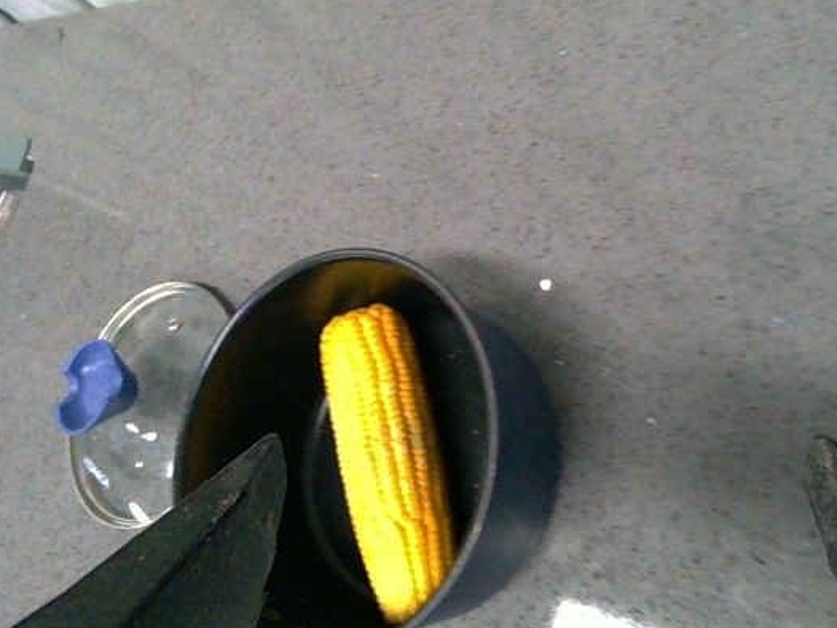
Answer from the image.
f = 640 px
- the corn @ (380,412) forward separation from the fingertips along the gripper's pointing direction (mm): 164
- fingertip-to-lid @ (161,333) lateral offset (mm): left 243
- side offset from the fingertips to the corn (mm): left 56
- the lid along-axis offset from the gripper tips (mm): 317
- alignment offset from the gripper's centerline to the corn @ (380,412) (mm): left 56, down 126
